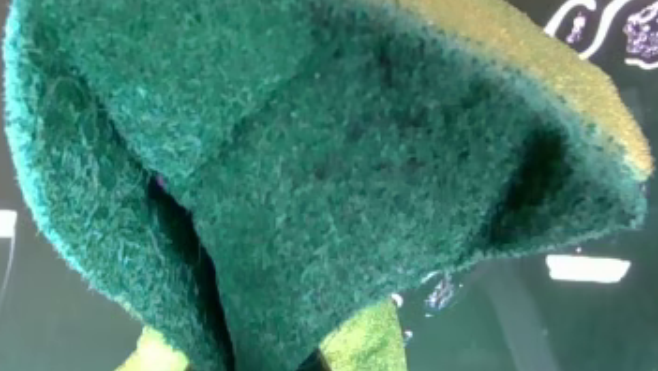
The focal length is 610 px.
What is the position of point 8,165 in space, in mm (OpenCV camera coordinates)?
(-88, -5, 158)

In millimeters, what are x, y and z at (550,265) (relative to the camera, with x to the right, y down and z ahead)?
(76, 27, 222)

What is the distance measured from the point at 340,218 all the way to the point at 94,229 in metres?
0.029

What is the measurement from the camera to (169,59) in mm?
63

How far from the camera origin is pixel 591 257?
225 mm

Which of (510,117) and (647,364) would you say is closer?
(510,117)

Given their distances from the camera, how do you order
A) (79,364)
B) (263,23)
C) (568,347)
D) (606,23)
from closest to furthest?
1. (263,23)
2. (606,23)
3. (79,364)
4. (568,347)

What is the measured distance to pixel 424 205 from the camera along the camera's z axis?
71 mm

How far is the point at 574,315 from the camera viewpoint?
0.784 ft

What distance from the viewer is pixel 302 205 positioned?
71mm

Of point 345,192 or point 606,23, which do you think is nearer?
point 345,192

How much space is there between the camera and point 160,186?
73mm

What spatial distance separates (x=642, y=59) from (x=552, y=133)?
142 millimetres

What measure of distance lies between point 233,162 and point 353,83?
0.017 m

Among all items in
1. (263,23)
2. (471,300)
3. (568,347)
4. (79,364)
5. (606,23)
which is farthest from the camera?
(568,347)

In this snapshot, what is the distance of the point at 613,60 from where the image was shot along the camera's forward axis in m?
0.184

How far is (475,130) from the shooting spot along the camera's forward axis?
66 millimetres

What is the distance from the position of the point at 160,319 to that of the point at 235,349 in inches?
0.41

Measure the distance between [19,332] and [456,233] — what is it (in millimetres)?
166

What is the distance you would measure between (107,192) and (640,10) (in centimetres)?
16.4

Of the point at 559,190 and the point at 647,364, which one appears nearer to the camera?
the point at 559,190

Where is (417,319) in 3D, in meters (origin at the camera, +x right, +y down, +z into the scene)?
(0.030, 0.047, 0.222)

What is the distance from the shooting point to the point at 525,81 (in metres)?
0.064
